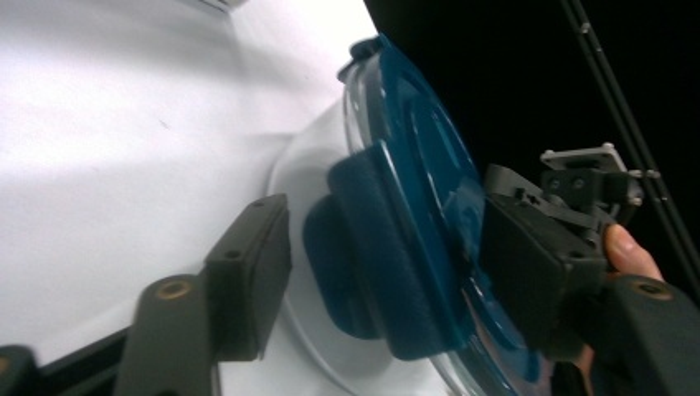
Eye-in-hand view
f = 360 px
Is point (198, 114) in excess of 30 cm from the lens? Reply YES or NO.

NO

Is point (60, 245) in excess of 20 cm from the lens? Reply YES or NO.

NO

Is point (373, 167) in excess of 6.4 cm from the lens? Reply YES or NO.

YES

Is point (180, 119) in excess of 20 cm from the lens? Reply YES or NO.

NO

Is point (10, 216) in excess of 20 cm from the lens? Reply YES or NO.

NO

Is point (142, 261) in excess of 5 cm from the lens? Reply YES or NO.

YES

